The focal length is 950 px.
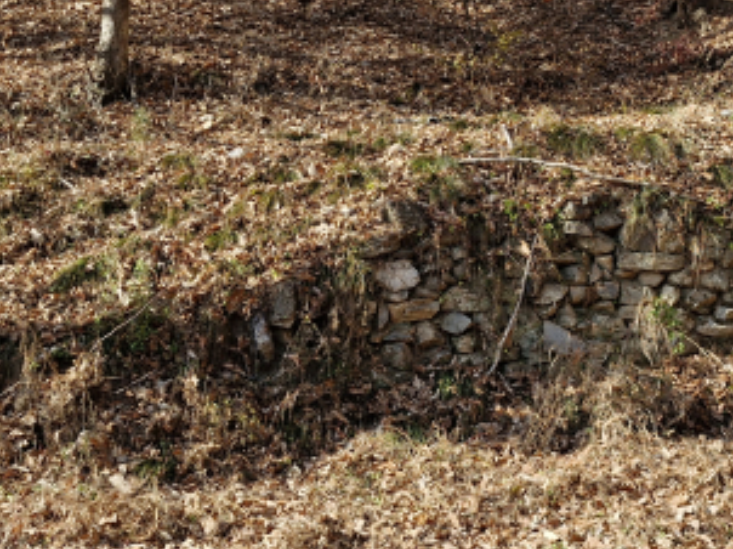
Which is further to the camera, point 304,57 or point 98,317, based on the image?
point 304,57

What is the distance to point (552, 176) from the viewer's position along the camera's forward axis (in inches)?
324

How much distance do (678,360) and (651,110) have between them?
127 inches

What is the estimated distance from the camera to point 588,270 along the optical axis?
7.96 metres

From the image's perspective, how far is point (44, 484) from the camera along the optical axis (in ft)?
22.5

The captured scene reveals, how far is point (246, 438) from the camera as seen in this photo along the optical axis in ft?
23.8

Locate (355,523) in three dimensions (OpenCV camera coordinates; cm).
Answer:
(-4, 155, 609)

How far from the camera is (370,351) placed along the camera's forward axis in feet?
25.7

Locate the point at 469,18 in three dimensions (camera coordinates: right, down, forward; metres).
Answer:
(1.42, -3.46, 12.71)

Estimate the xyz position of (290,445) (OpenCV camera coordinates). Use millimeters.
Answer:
(-534, 1266, 7286)

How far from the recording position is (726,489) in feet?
19.7

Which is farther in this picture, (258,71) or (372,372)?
(258,71)

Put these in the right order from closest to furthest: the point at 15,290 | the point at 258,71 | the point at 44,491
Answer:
the point at 44,491
the point at 15,290
the point at 258,71

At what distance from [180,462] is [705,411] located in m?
3.94

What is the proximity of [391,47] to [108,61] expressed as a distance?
11.5ft

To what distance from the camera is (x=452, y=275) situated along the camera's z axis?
26.2ft

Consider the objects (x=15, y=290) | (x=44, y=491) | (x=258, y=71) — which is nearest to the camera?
(x=44, y=491)

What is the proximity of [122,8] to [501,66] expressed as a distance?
433 centimetres

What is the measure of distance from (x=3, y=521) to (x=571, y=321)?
4388mm

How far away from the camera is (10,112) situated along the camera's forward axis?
1048cm

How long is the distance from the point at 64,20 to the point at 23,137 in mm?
3072

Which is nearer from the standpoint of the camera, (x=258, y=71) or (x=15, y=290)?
(x=15, y=290)

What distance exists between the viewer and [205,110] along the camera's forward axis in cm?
1042
